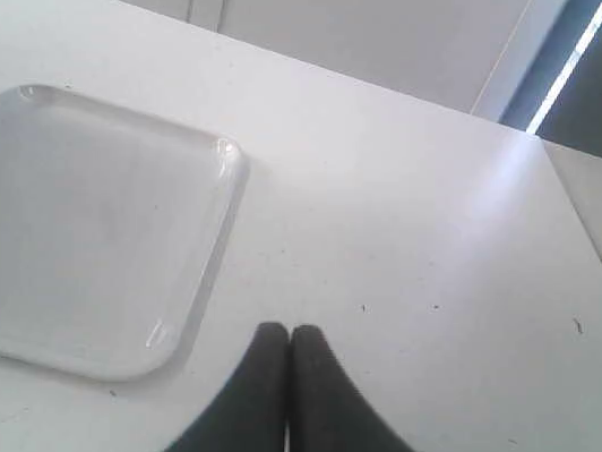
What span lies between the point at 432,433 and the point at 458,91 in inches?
22.78

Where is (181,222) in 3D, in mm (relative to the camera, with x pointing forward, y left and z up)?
(404, 87, 3)

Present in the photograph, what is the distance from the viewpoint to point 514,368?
37.8 cm

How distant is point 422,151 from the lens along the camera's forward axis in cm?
60.3

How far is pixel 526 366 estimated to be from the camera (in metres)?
0.383

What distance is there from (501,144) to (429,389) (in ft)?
1.352

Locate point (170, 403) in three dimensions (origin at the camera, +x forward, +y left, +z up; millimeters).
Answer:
(291, 68, -92)

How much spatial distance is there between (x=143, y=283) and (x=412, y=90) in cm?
56.0

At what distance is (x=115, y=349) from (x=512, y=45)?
2.150 feet

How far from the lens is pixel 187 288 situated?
35.6 centimetres

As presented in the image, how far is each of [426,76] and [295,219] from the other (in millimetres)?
432

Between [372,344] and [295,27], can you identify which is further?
[295,27]

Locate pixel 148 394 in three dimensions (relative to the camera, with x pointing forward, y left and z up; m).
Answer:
(0.293, 0.080, -0.088)

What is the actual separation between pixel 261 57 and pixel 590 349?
49.1 cm

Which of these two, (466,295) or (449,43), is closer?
(466,295)

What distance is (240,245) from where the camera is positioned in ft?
1.324

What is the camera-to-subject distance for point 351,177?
52.0cm

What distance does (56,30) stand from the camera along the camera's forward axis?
0.600 meters

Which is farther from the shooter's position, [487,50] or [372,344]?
[487,50]

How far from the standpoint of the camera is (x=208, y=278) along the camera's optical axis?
1.215 feet

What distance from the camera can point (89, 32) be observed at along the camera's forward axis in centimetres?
61.8
